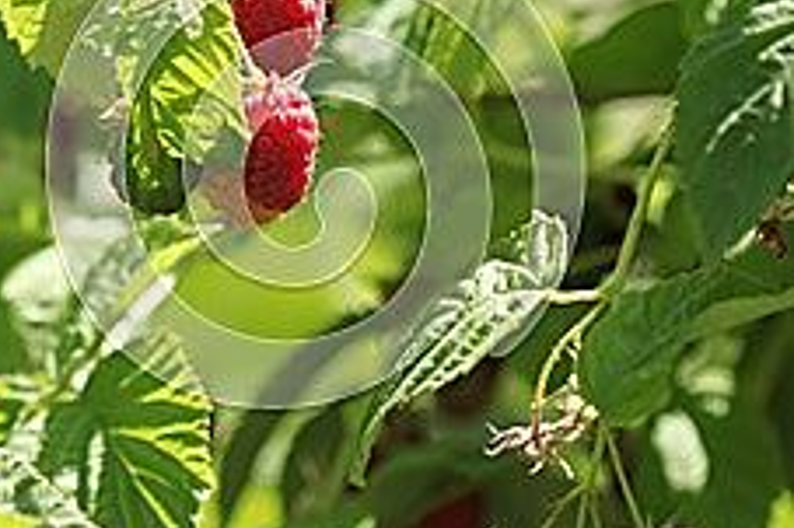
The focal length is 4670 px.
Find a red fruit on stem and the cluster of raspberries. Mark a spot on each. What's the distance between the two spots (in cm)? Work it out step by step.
Red fruit on stem: at (267, 159), depth ≈ 71.2 cm
Cluster of raspberries: at (278, 99), depth ≈ 71.4 cm
Offset across the image ≈ 0.9 cm
Depth offset = 71.4 - 71.2 = 0.2 cm
Total distance = √(offset across the image² + depth offset²) = √(0.9² + 0.2²) = 0.9 cm
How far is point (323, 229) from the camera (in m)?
0.90
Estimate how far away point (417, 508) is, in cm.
92.7
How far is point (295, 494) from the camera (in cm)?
94.0
